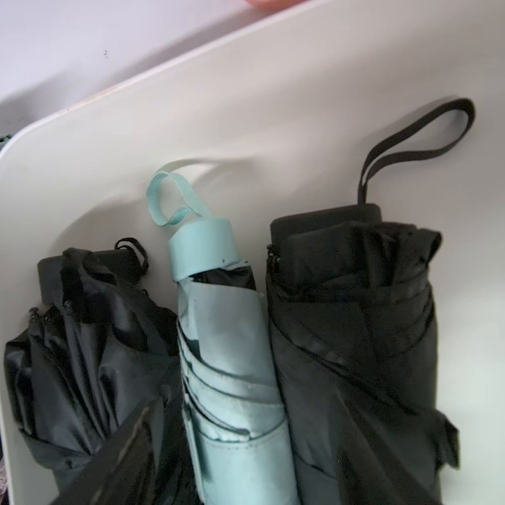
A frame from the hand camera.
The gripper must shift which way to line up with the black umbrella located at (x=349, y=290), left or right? right
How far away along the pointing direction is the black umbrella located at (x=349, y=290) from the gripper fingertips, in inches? 0.9 inches
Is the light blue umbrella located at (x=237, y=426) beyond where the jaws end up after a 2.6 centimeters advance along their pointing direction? no
